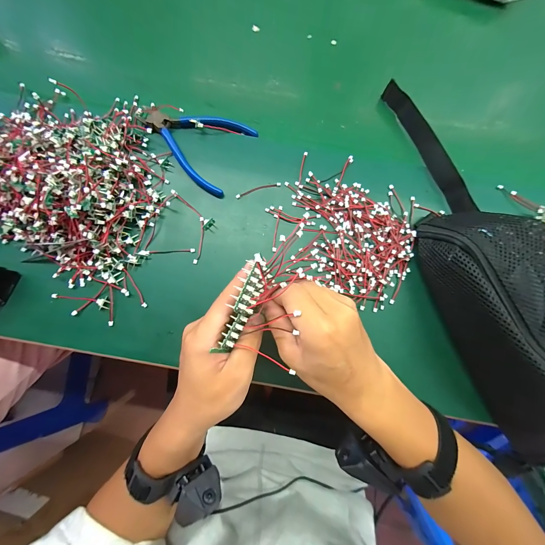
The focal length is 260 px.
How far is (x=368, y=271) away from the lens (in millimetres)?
301

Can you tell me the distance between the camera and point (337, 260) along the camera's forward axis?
0.305 metres

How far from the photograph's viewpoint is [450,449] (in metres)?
0.218

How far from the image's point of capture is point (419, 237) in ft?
0.989

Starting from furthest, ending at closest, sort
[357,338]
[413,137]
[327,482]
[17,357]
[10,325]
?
[17,357], [327,482], [413,137], [10,325], [357,338]

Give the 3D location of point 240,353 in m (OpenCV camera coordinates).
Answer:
(-0.026, 0.066, 0.209)

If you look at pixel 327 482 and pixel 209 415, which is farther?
pixel 327 482

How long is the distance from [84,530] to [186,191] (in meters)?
0.363

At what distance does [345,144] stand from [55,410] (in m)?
1.053

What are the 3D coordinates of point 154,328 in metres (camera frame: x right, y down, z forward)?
(-0.135, 0.065, 0.295)

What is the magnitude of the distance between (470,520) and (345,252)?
25.8cm

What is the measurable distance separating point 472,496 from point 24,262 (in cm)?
49.3

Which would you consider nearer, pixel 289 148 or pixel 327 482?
pixel 289 148

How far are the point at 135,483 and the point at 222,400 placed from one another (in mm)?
122

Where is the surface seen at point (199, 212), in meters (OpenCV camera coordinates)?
(-0.089, -0.074, 0.314)

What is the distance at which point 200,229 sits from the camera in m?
0.311

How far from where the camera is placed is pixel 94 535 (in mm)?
244

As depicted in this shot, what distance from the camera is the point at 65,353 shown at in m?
0.551

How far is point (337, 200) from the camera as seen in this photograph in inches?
12.41

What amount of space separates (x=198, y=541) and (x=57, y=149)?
430 mm

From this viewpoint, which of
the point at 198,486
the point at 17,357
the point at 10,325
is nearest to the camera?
the point at 198,486

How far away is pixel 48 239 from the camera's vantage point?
0.968 feet

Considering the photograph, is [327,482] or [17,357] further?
[17,357]
